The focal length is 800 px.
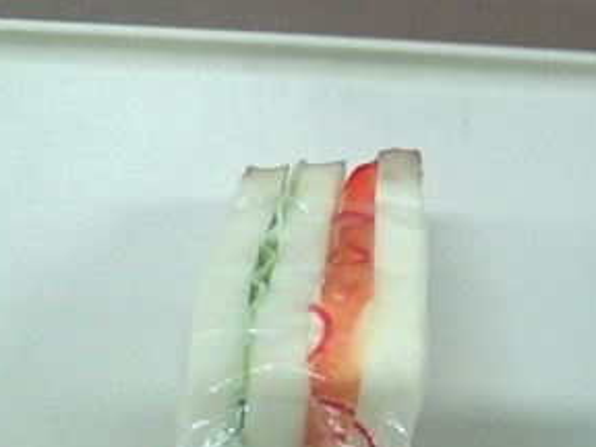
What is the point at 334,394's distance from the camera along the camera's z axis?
5.31 inches

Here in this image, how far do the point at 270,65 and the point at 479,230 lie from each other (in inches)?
3.39

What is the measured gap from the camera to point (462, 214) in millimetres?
261

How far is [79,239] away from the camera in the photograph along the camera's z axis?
26.1 cm

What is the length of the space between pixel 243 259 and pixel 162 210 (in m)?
0.109

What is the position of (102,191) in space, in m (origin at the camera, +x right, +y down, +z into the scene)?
(-0.062, -0.010, 0.262)

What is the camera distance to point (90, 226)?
0.858 ft

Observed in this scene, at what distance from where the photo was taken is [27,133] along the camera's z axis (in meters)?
0.264

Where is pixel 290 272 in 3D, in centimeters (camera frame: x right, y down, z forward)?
(-0.1, 0.9, 15.3)

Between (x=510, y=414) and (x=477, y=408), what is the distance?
11 millimetres

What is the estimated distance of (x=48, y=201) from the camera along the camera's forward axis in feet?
0.860

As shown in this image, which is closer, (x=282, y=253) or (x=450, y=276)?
(x=282, y=253)

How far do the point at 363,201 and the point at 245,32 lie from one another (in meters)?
0.115

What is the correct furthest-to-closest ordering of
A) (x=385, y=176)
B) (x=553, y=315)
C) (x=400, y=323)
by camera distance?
(x=553, y=315), (x=385, y=176), (x=400, y=323)

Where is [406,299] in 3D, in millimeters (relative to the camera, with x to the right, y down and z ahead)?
(20, 14, 148)

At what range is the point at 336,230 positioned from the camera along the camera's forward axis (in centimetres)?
16.1

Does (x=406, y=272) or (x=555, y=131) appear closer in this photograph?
(x=406, y=272)

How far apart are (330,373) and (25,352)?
153 mm

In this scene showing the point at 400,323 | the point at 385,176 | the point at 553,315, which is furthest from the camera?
the point at 553,315

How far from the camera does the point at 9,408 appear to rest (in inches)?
10.12

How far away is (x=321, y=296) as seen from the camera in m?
0.148
